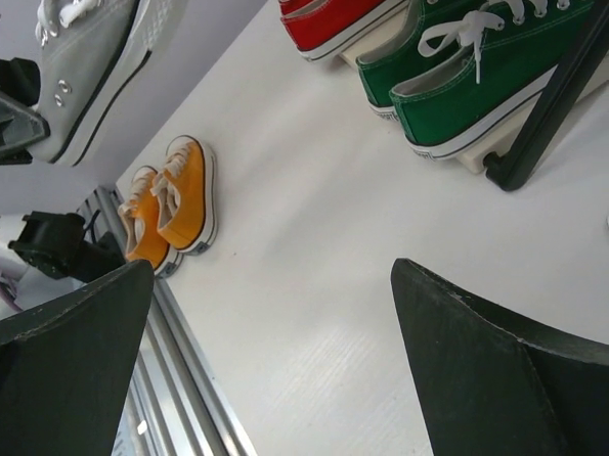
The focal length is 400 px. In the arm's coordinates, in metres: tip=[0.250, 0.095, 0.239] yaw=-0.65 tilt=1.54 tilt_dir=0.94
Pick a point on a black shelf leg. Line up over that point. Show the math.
Black shelf leg: at (510, 170)
Spot straight below the gripper: (443, 395)
Error right in the picture ≈ 0.102 m
Error up in the picture ≈ 0.154 m
Picture right, in the arm's axes = (cos(yaw), sin(yaw)) = (cos(-0.65), sin(-0.65)) = (0.796, -0.605)
Picture up, in the arm's axes = (-sin(yaw), cos(yaw)) = (0.605, 0.796)
Move = error right · picture right + error up · picture up = 0.102 · (0.796, -0.605) + 0.154 · (0.605, 0.796) = (0.174, 0.061) m
New position = tip + move = (0.250, 0.095) + (0.174, 0.061) = (0.424, 0.156) m
Distance to move = √(0.174² + 0.061²) = 0.184 m
Lined up to begin with (within 0.02 m)? 0.184 ≥ 0.02, so no
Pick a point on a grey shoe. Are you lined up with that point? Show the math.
Grey shoe: at (104, 20)
Spot straight below the gripper: (443, 395)
Error right in the picture ≈ -0.077 m
Error up in the picture ≈ 0.160 m
Picture right, in the arm's axes = (cos(yaw), sin(yaw)) = (cos(-0.65), sin(-0.65)) = (0.796, -0.605)
Picture up, in the arm's axes = (-sin(yaw), cos(yaw)) = (0.605, 0.796)
Move = error right · picture right + error up · picture up = -0.077 · (0.796, -0.605) + 0.160 · (0.605, 0.796) = (0.036, 0.174) m
New position = tip + move = (0.250, 0.095) + (0.036, 0.174) = (0.286, 0.269) m
Distance to move = √(0.036² + 0.174²) = 0.178 m
Lined up (within 0.02 m)? 0.178 ≥ 0.02, so no
